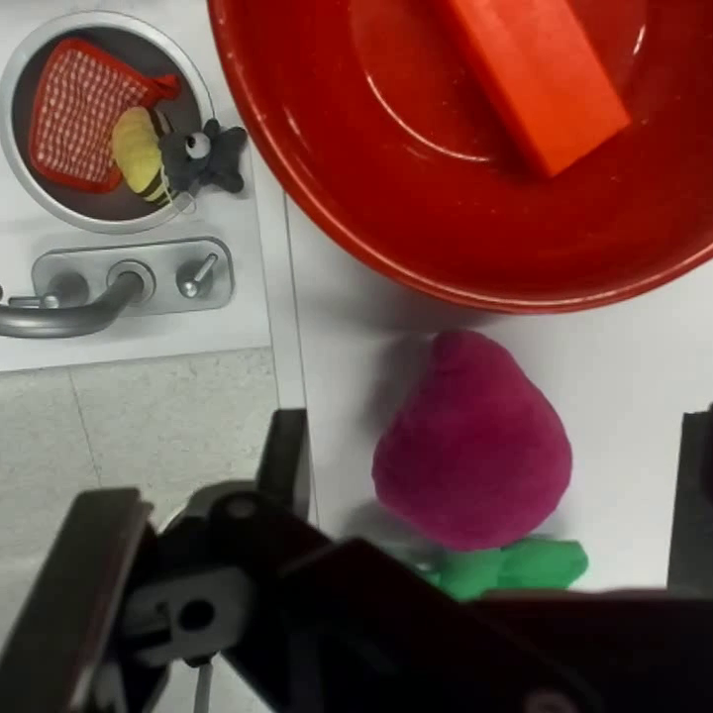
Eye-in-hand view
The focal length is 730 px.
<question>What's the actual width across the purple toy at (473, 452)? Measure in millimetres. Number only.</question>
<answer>57</answer>
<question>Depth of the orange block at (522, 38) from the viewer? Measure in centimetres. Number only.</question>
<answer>19.9</answer>
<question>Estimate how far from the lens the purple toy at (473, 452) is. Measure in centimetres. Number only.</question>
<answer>21.2</answer>
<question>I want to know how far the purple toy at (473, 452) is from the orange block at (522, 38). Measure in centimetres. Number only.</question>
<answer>11.6</answer>
